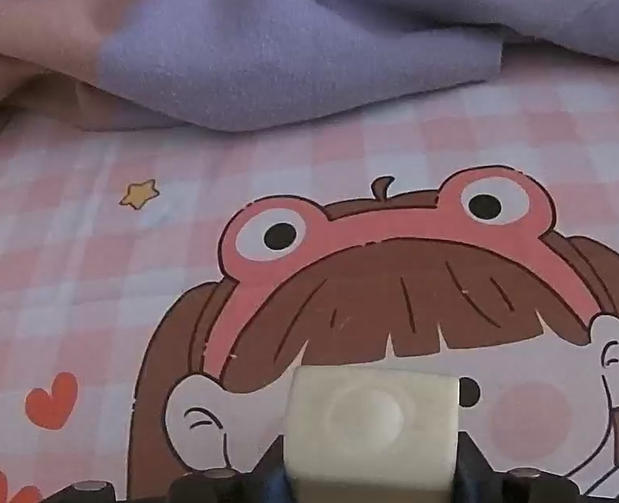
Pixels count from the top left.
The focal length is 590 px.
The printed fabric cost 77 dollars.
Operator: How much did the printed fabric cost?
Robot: The printed fabric cost 77 dollars.
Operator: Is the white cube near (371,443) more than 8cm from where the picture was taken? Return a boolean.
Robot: true
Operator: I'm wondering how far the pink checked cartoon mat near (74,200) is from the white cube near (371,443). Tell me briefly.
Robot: Somewhere around 21.9cm.
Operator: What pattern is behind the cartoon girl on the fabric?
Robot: The fabric behind her has a pink and white checked pattern.
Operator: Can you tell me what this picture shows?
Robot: A pale block sits at the gripper in front of a checked fabric printed with a cartoon girl, with a crumpled cloth along the top.
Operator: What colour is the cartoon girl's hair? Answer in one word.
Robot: Brown
